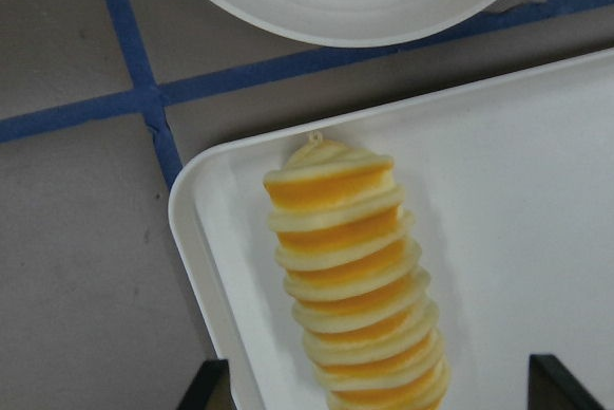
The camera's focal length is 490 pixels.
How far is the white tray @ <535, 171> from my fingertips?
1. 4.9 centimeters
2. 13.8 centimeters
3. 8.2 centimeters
2
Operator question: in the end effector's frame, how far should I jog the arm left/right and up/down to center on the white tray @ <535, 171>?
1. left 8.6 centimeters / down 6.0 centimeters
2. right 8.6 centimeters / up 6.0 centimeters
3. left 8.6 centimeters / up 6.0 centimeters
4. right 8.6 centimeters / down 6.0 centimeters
2
